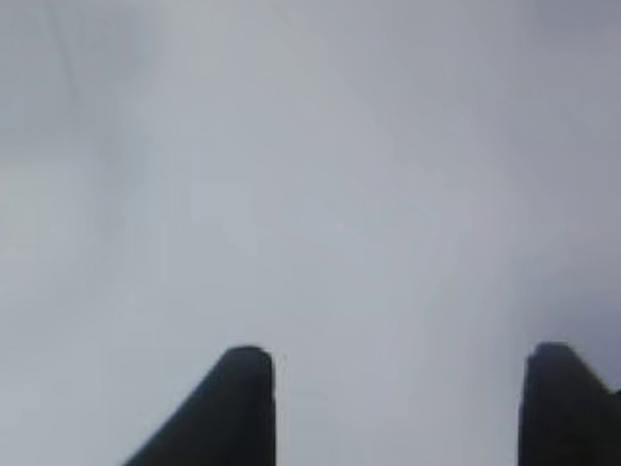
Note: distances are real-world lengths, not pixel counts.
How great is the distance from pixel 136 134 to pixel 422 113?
3.20 inches

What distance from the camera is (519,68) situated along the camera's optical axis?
277mm

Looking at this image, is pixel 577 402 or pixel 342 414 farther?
pixel 342 414

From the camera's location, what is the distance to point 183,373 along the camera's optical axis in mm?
280

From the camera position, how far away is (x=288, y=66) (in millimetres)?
269

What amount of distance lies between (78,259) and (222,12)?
0.079 metres

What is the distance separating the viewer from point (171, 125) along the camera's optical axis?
0.268m

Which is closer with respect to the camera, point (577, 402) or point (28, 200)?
point (577, 402)

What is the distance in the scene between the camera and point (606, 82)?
0.922 ft

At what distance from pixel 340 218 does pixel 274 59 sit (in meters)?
0.050

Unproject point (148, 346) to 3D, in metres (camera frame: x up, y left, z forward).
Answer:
(-0.032, 0.045, 0.277)

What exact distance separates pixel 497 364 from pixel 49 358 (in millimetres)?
130

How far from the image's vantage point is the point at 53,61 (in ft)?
0.858

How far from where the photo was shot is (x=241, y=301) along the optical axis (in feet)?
0.914

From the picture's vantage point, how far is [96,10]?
26.0cm

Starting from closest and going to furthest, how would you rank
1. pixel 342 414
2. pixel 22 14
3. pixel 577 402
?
pixel 577 402 → pixel 22 14 → pixel 342 414

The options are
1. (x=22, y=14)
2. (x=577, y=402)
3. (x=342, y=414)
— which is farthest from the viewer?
(x=342, y=414)

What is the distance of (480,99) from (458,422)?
0.321 feet

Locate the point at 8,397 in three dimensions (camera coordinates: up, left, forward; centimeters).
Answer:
(-4.4, 8.2, 27.5)

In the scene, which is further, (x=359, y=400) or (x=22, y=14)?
(x=359, y=400)

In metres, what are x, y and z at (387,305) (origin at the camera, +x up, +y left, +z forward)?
(-0.022, -0.023, 0.284)

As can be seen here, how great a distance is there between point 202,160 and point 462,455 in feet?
0.392

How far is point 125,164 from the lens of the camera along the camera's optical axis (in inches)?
10.56
